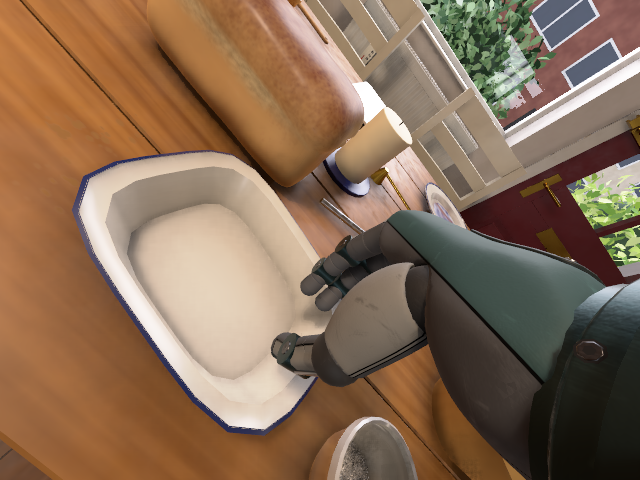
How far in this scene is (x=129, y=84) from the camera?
9.31 inches

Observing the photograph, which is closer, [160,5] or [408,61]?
[160,5]

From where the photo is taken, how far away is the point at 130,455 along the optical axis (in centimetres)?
14.0

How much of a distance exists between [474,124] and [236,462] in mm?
1236

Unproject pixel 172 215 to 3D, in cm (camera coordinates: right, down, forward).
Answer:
(-12.0, -2.0, 20.8)

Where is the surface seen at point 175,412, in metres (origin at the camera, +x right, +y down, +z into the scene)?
(-0.090, 0.108, 0.160)

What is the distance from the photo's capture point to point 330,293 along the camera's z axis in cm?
18.7

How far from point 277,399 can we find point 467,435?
22.8 centimetres

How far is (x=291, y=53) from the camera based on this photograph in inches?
8.68

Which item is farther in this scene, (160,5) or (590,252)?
(590,252)

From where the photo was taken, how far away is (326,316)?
0.230m

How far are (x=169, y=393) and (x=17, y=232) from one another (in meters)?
0.130

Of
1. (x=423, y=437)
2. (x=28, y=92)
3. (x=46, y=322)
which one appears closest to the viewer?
(x=46, y=322)

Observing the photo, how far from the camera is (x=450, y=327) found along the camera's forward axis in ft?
0.206

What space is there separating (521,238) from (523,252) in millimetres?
1688

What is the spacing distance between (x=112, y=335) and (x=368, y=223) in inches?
13.43

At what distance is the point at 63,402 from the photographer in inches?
5.21

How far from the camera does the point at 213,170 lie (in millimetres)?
215

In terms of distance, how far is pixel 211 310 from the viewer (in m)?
0.196

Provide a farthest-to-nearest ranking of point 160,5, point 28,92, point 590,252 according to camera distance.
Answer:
point 590,252, point 160,5, point 28,92

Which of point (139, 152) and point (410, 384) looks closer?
point (139, 152)

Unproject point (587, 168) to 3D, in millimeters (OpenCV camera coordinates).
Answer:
(1185, -317, 1132)

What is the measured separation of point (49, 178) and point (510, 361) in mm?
254
